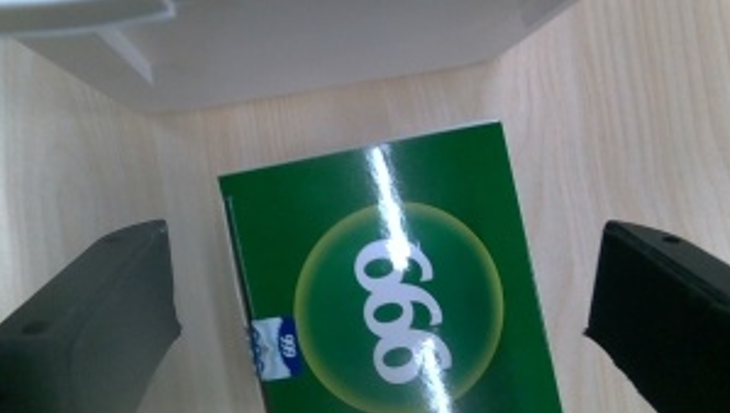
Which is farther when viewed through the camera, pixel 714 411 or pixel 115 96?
pixel 115 96

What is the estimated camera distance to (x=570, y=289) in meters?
0.221

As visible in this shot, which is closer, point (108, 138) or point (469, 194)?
point (469, 194)

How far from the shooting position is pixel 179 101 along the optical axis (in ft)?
0.589

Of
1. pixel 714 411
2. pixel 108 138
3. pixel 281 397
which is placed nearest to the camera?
pixel 714 411

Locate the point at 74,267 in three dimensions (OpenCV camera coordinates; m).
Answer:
(-0.045, 0.009, 0.079)

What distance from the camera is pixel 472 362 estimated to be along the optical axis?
0.136 metres

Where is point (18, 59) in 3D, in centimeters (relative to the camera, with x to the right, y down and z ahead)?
(-13.2, -5.6, 19.5)

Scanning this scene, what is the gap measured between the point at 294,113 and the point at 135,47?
94 millimetres

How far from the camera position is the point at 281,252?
0.430ft

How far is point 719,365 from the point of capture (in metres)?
0.072

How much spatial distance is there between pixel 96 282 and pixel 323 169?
68 mm

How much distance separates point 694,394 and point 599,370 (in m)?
0.157

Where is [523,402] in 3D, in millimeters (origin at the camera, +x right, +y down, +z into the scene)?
(41, 50, 138)

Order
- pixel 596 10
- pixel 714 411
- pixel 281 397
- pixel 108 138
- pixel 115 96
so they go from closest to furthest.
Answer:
pixel 714 411 → pixel 281 397 → pixel 115 96 → pixel 108 138 → pixel 596 10

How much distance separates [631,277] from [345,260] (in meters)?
0.065

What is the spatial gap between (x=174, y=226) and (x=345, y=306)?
0.098 m

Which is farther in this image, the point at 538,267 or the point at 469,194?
the point at 538,267

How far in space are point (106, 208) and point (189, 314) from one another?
5.1 centimetres

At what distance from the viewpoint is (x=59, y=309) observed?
0.221 ft

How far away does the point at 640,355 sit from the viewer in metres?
0.088

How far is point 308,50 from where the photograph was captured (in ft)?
0.483

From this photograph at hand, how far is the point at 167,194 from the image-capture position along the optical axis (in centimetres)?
20.0
